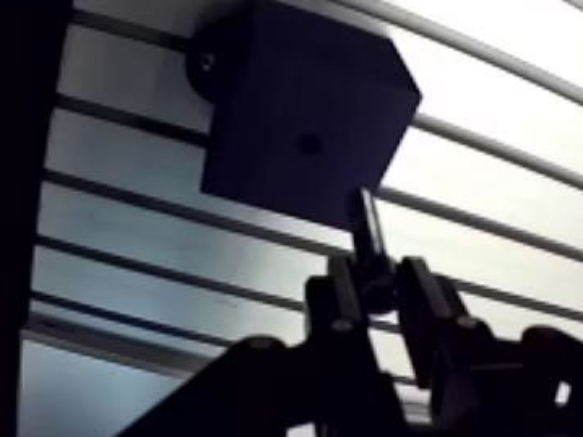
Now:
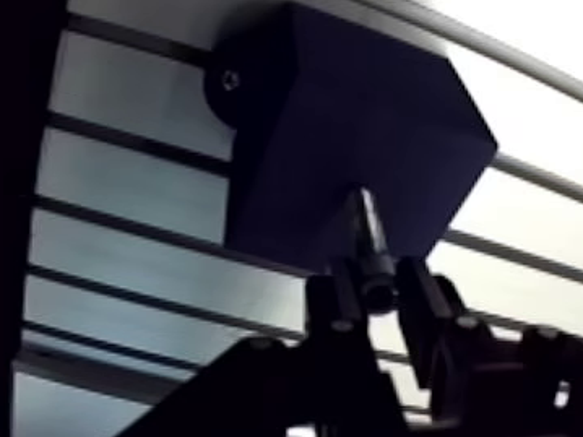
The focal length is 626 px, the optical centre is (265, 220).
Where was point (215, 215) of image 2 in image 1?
[194, 182]
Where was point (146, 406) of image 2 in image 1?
[143, 371]
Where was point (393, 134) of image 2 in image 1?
[333, 90]
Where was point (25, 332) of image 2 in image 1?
[33, 302]
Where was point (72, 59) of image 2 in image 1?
[76, 48]
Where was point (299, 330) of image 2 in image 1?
[278, 294]
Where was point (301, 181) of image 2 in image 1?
[260, 132]
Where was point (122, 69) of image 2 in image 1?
[118, 56]
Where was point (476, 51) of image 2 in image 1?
[416, 32]
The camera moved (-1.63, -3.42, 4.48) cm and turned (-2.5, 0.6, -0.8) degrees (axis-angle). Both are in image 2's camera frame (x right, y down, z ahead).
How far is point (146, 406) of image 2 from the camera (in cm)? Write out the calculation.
Match in image 1: (143, 371)
Lens distortion: too large to triangulate
Estimated depth ≈ 38.8 cm
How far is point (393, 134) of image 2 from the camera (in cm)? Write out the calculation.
Match in image 1: (333, 90)
Lens distortion: small
Corrected for the turn = (333, 90) rotated by (2.5, -0.6, 0.8) degrees = (329, 62)
Shift in y = 62 - 134 = -72 px
Pixels from centre = 62 - 220 = -158 px
Depth = (focal length × move down - pixels from centre × move ahead) / shift = (626 × (-3.42) - (-158) × 4.48) / (-72) = (-2140.92 - (-707.84)) / (-72) = -1433.08 / (-72) = 19.9 cm
